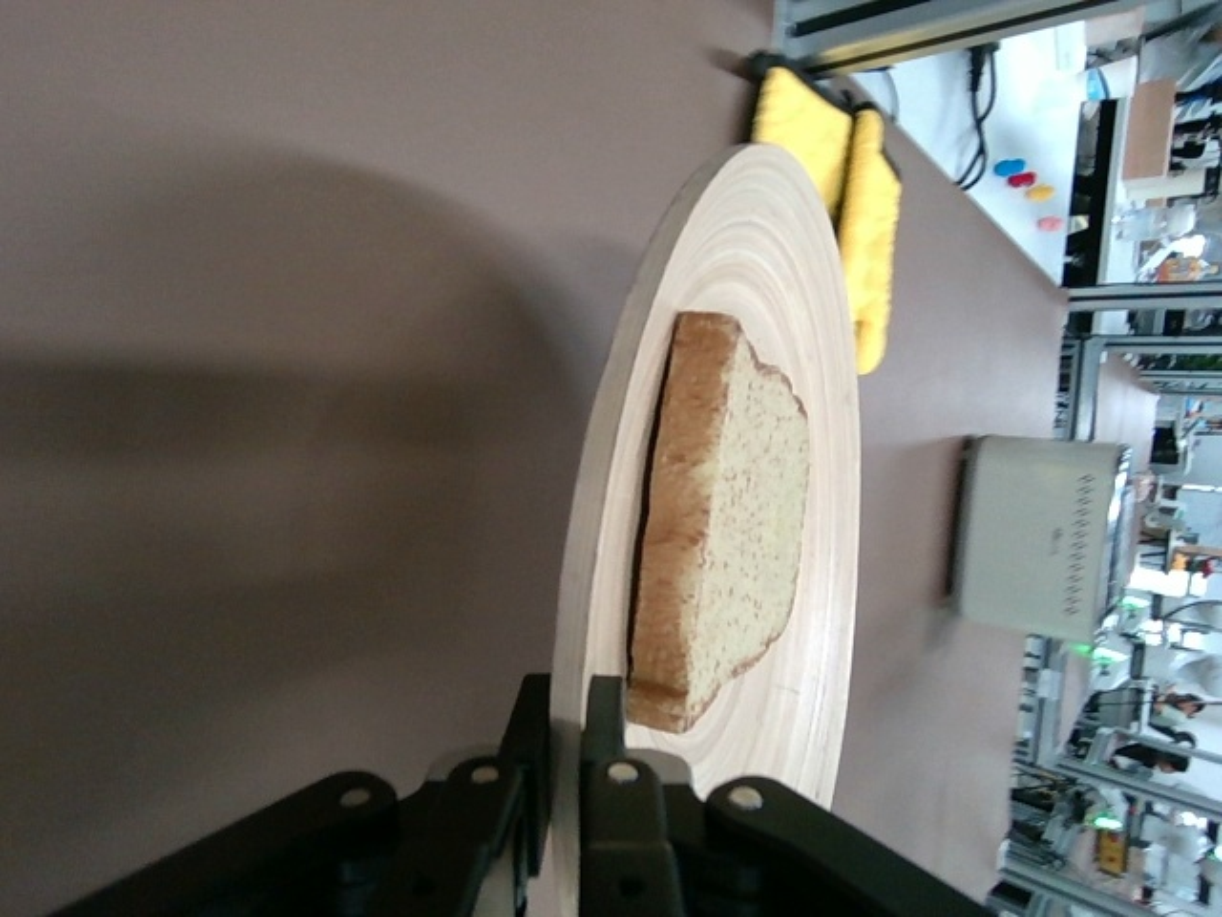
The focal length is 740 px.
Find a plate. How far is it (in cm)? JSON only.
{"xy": [764, 247], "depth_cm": 25.7}
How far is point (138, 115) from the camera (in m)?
0.216
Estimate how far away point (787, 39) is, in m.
0.494
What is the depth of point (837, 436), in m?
0.356
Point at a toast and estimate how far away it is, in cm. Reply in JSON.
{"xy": [728, 518], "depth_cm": 22.1}
